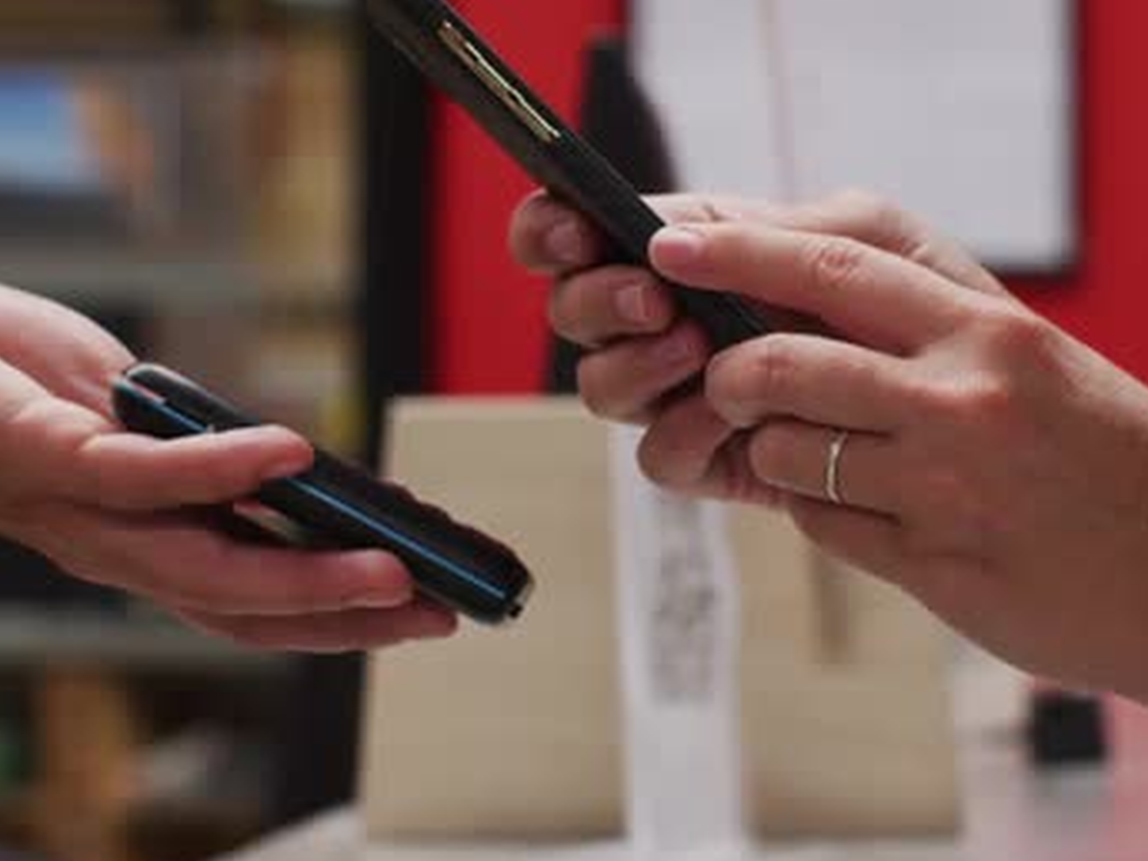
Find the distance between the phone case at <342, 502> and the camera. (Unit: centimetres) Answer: The phone case at <342, 502> sits about 117.7 centimetres away.
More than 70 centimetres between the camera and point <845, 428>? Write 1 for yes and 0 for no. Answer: 1
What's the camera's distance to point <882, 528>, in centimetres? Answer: The depth is 116.2 centimetres.
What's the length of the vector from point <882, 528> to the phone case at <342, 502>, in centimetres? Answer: Roughly 16.7 centimetres in a straight line.
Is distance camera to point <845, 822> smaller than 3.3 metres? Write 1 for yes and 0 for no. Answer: 1
